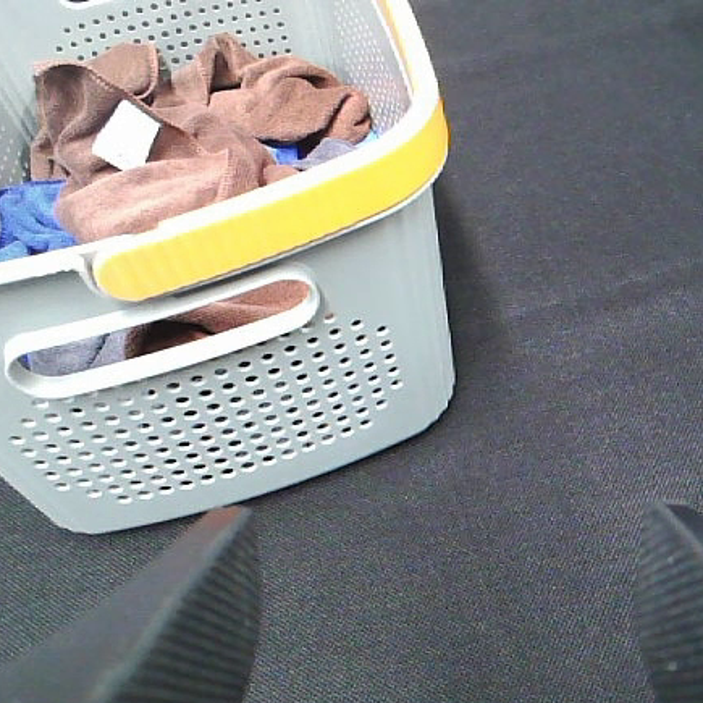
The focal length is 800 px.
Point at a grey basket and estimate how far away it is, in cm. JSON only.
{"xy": [254, 404], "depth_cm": 36.2}
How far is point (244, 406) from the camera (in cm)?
36.1
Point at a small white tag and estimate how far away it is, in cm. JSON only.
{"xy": [126, 134], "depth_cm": 44.1}
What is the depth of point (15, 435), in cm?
34.0
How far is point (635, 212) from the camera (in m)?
0.54
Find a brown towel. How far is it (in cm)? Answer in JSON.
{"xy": [214, 146], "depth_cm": 48.3}
